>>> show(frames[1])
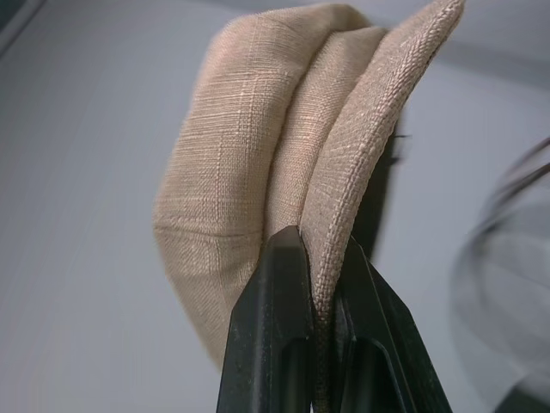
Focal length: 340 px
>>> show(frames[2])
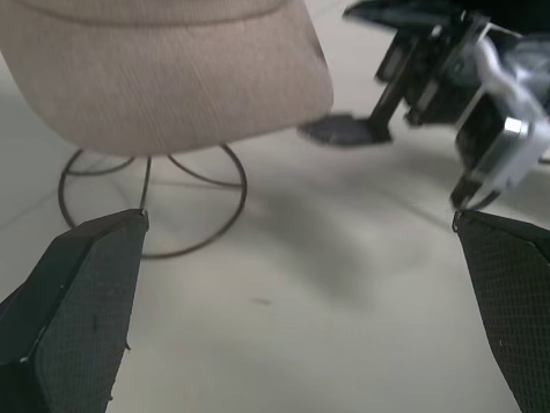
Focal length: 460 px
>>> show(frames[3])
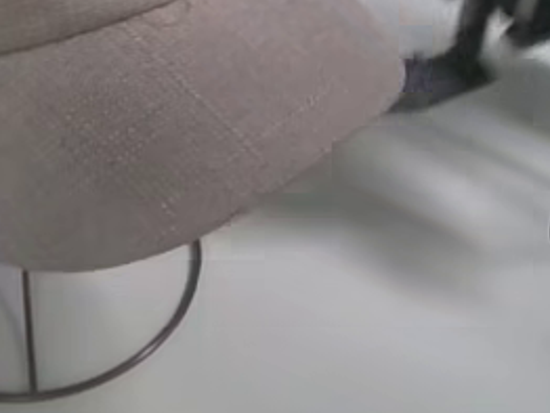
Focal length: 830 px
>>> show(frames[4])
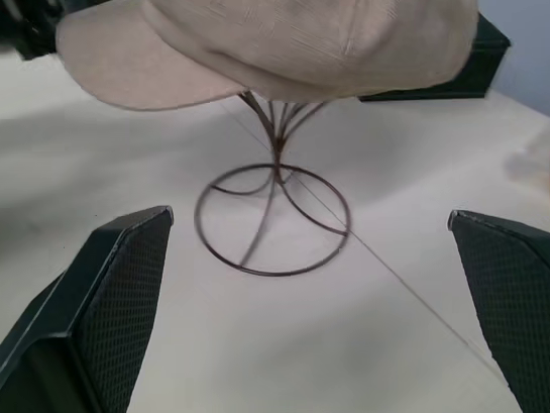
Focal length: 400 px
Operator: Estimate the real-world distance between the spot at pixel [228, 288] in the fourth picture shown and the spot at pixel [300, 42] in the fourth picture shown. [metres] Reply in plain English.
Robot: ~0.211 meters
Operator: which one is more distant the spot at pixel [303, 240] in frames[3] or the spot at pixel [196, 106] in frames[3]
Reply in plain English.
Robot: Looks like the spot at pixel [303, 240] in frames[3].
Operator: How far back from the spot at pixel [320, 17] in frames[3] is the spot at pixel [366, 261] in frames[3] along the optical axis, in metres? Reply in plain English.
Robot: Just about 0.162 meters.
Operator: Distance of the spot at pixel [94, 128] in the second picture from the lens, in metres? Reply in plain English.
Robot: Roughly 0.179 meters.
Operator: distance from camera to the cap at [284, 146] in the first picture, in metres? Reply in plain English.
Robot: Its depth is about 0.113 meters.
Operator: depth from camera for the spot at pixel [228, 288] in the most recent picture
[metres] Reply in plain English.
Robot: I'd estimate 0.324 meters.
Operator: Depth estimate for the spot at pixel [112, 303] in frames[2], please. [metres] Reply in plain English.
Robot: Looks like 0.081 meters.
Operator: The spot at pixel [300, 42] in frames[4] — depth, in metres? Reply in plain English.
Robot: Around 0.173 meters.
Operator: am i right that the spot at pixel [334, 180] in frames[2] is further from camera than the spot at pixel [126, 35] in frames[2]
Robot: Yep
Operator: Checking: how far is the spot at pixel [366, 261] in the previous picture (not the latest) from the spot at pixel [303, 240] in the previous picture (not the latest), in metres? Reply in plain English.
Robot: My estimate is 0.029 meters.
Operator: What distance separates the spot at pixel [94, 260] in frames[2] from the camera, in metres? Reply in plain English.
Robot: The spot at pixel [94, 260] in frames[2] sits about 0.074 meters away.
